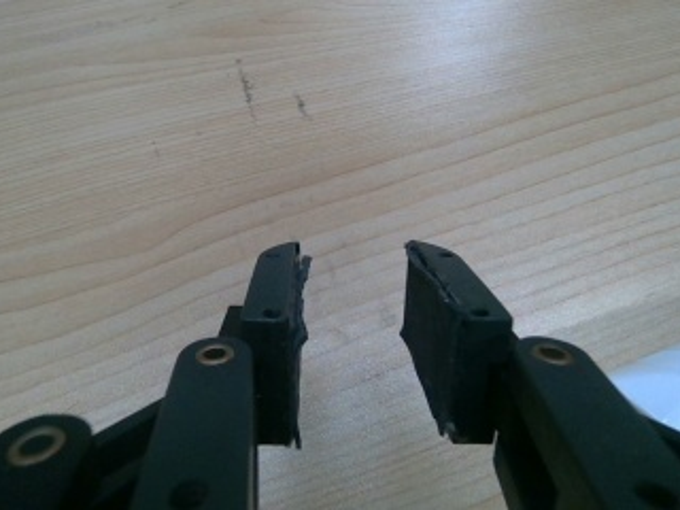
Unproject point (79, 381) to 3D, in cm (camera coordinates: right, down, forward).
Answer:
(-8.2, 4.0, 13.9)

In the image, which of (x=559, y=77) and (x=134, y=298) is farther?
(x=559, y=77)

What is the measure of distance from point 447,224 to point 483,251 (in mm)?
16

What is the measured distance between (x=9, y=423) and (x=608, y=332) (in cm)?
18.8

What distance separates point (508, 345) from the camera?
0.247 ft

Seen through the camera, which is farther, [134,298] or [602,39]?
[602,39]

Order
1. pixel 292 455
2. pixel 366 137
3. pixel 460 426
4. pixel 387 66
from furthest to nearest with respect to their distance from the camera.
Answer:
1. pixel 387 66
2. pixel 366 137
3. pixel 292 455
4. pixel 460 426

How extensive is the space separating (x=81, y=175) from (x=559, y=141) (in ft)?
0.632

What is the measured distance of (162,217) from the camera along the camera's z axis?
0.170 m

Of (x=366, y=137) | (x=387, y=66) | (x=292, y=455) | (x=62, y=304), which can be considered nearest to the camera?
(x=292, y=455)

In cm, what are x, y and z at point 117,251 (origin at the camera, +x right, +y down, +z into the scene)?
(-8.1, -0.1, 16.2)

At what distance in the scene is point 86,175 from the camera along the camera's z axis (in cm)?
17.9

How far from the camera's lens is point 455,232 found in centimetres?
16.8

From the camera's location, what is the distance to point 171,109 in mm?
197

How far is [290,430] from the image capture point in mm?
81

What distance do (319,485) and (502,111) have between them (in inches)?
6.31

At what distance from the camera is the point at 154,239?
165 mm

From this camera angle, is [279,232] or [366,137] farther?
[366,137]

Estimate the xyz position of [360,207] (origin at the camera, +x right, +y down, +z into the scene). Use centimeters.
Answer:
(0.7, -1.8, 17.3)

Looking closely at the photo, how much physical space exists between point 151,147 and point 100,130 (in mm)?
27

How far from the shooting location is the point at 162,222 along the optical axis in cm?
16.9

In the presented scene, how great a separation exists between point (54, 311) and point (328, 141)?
12.0 centimetres

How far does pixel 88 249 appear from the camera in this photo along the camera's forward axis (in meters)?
0.163
